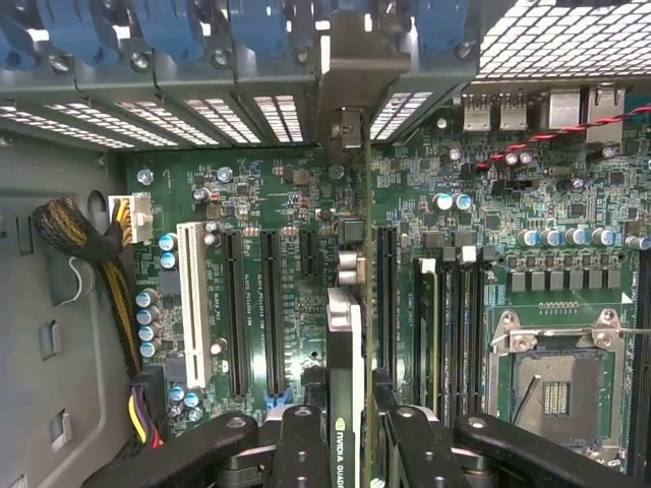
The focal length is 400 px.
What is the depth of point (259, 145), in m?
0.21
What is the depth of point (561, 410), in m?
0.23
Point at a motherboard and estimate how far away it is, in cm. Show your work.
Position in the image: (505, 280)
Opposite edges: (136, 265), (639, 297)
Span in the image = sqrt((639 - 136)^2 + (297 - 265)^2) = 504 px
True span: about 27.7 cm
Depth = focal length * true span / span in the image = 400 * 27.7 / 504 = 22.0 cm
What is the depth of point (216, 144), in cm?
19.8
